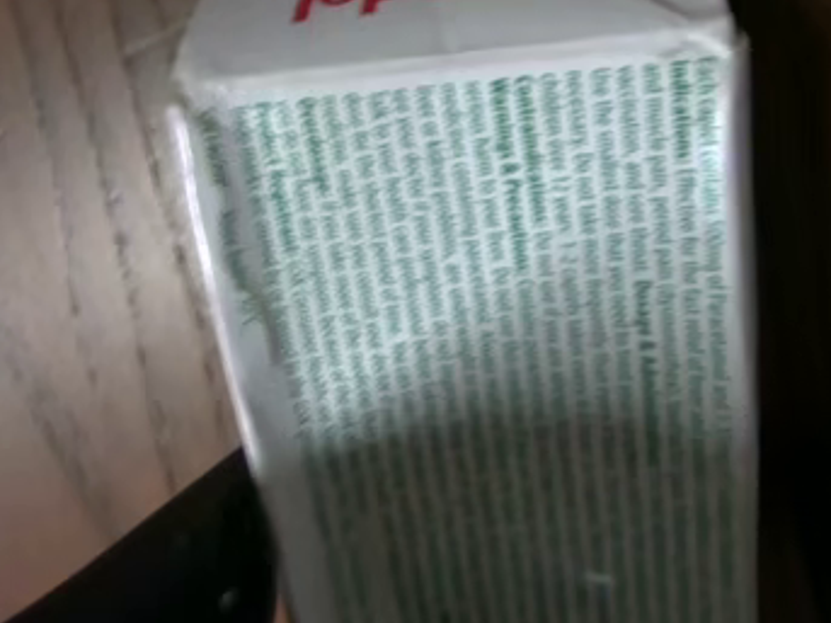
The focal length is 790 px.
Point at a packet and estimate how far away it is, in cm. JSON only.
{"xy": [461, 117], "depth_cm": 6.7}
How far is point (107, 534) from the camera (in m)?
0.12
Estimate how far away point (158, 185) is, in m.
0.10
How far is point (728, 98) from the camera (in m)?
0.07
